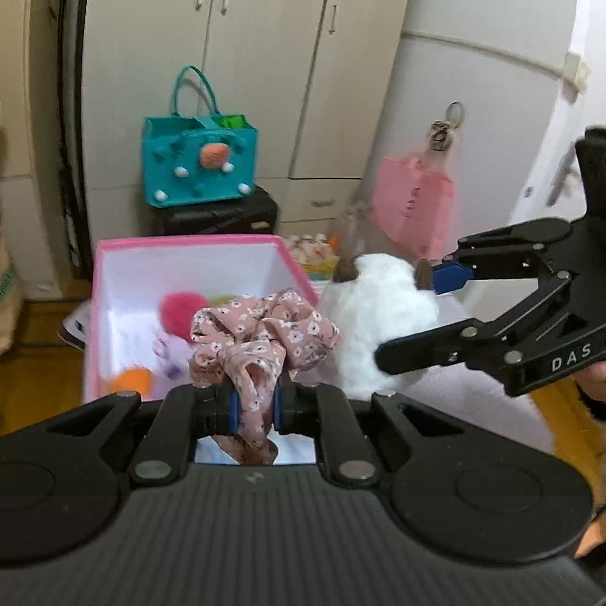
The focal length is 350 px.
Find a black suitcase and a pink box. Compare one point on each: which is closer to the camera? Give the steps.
Black suitcase: at (252, 213), depth ~ 97.0 cm
Pink box: at (136, 272), depth ~ 37.4 cm
Compare the depths: 37.4 < 97.0
Closer: pink box
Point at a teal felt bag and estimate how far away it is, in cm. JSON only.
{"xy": [201, 158], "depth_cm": 80.1}
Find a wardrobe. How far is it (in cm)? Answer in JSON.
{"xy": [307, 68], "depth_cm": 94.0}
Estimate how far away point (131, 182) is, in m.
0.978
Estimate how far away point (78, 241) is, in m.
1.147
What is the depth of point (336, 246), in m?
1.410
